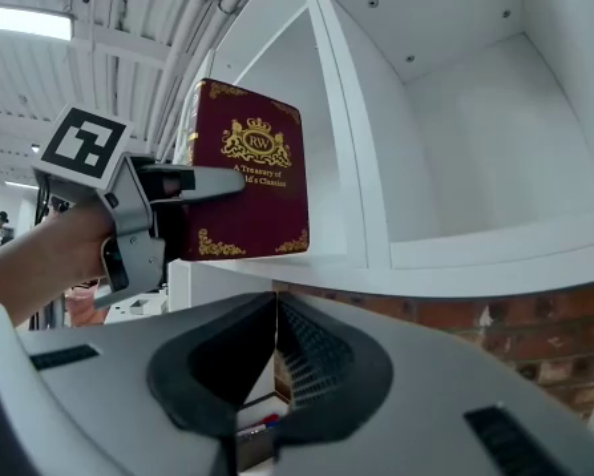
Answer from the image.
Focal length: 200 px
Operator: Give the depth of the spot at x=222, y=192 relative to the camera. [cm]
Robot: Approximately 18.6 centimetres
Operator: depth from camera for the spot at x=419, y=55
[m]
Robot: Approximately 0.217 metres
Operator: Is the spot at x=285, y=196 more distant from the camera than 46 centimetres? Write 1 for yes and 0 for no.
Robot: 0
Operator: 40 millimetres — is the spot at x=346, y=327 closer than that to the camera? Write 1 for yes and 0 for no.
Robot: 0
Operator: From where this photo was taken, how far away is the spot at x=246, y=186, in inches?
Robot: Approximately 8.7 inches
